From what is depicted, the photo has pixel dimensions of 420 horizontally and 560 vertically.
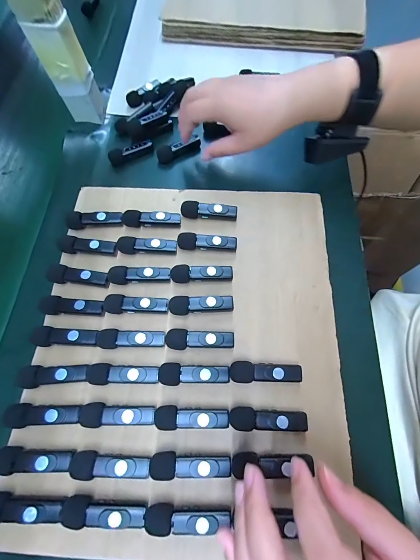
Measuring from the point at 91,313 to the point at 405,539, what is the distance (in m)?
0.277

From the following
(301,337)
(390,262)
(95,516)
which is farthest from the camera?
(390,262)

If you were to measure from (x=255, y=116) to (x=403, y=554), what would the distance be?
1.142 ft

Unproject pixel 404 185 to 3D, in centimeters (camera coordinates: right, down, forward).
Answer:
(51.7, -25.2, 69.5)

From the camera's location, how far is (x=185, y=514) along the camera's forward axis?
201 millimetres

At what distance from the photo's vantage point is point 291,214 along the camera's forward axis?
0.311 meters

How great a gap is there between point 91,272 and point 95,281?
1.1 centimetres

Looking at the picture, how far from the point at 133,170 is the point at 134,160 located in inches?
0.52

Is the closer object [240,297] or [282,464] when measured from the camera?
[282,464]

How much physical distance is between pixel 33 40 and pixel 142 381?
0.401 metres

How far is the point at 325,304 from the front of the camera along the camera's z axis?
0.270 meters

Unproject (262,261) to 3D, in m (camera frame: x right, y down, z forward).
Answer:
(0.059, -0.020, 0.292)

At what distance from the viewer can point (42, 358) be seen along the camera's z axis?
0.825 feet

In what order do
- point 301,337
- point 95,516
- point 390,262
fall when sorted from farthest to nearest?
point 390,262
point 301,337
point 95,516

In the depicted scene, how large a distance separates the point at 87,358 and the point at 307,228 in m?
0.274

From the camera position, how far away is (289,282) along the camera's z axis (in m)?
0.282

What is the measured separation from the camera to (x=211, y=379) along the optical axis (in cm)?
23.6

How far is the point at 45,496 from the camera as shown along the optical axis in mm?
216

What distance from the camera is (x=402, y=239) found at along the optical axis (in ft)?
1.880

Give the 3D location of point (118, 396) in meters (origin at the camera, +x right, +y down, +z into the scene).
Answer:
(-0.085, 0.108, 0.243)

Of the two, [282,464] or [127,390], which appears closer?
[282,464]

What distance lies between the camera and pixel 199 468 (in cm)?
21.0

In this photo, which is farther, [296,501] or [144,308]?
[144,308]
